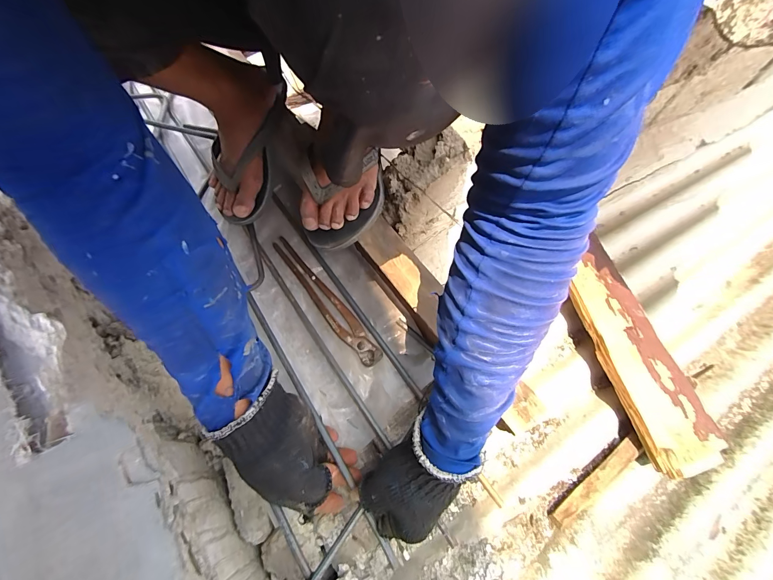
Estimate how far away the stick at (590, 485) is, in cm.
44.4
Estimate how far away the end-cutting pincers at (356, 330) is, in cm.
47.4
